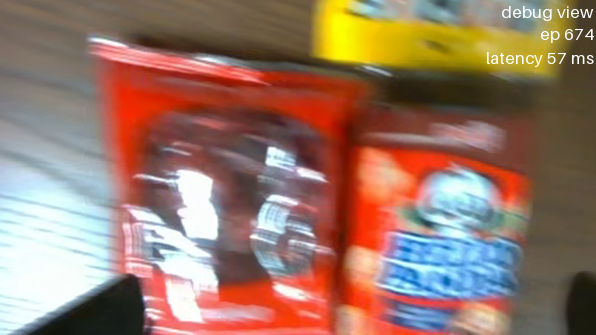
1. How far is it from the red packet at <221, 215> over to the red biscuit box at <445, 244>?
Roughly 0.095 m.
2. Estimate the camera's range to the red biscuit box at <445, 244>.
Roughly 0.189 m.
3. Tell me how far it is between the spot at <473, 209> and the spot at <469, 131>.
Roughly 0.034 m.
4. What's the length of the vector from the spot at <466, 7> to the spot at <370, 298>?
Roughly 0.131 m.
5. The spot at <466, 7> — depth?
Roughly 0.184 m.
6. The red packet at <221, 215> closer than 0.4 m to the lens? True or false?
True.
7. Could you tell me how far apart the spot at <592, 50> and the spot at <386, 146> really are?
Roughly 0.129 m.
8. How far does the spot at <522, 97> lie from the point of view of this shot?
Roughly 0.218 m.
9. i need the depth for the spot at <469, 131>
Roughly 0.180 m.
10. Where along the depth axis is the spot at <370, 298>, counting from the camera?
Roughly 0.195 m.
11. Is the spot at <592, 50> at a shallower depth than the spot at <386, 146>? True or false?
False.
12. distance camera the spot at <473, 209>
Roughly 0.186 m.
